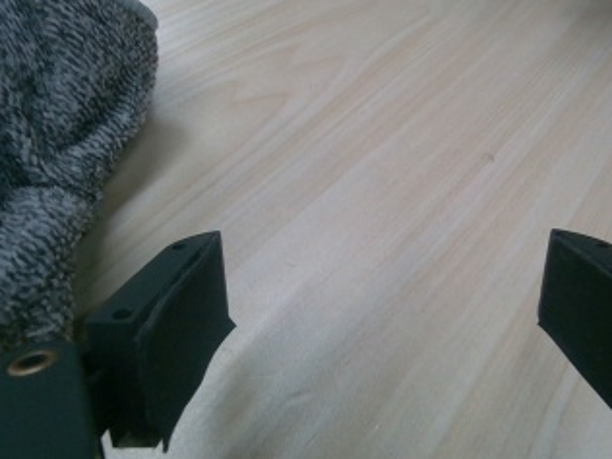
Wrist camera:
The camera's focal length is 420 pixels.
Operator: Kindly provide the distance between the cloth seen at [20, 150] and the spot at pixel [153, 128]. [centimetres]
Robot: 5 cm.
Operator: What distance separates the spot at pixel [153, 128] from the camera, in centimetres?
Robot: 17 cm.
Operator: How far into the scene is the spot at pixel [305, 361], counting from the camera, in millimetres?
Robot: 127 mm.
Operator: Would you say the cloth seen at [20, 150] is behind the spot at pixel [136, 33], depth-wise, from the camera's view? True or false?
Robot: False.
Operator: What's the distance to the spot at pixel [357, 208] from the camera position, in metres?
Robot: 0.16 m.
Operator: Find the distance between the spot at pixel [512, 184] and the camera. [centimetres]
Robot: 17 cm.
